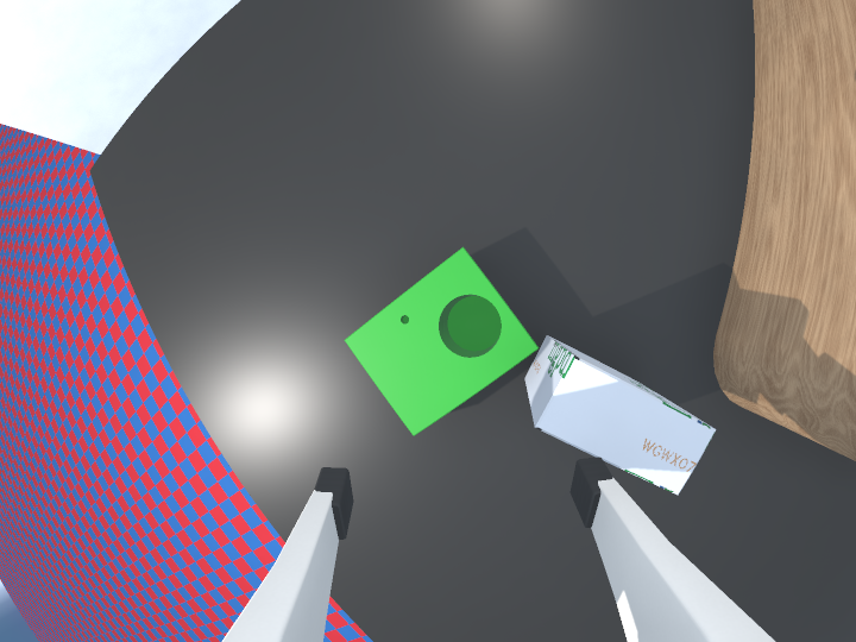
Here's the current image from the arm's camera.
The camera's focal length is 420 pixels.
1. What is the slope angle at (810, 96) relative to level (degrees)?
90 deg
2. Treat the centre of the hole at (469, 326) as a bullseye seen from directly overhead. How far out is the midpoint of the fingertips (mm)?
43mm
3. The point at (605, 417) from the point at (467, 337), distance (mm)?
111mm
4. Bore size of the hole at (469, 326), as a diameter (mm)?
30mm
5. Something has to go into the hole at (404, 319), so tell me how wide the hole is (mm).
4mm
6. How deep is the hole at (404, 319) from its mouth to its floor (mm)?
5mm
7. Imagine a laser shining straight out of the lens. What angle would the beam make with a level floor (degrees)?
79 deg
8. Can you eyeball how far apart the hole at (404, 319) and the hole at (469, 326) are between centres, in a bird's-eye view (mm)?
32mm
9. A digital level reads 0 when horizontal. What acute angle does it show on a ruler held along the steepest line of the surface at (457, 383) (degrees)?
0 deg
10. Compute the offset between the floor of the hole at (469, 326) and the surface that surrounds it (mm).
30mm
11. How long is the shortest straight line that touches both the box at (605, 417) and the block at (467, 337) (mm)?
4mm
